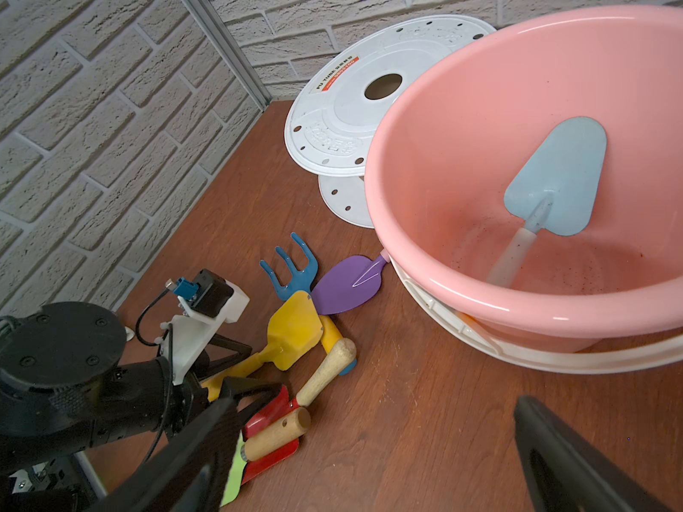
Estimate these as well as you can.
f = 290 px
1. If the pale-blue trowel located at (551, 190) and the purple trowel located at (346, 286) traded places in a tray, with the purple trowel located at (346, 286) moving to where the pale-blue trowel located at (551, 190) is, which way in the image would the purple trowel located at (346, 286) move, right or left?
right
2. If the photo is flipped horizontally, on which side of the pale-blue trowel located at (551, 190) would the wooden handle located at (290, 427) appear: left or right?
right
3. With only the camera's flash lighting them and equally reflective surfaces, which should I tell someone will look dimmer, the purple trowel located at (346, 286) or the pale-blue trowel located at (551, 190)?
the purple trowel
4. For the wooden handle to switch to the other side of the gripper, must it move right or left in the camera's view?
right
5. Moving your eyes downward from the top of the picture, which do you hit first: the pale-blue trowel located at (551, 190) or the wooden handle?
the pale-blue trowel
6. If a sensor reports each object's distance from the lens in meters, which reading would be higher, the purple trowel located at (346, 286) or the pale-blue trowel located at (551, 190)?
the purple trowel
